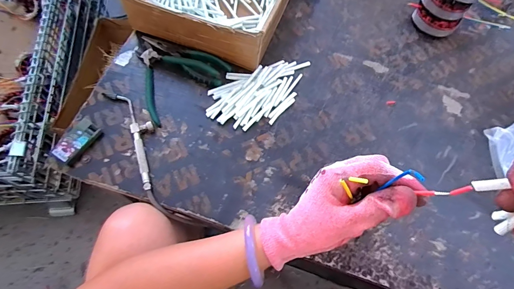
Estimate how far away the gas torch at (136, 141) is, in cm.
45.7
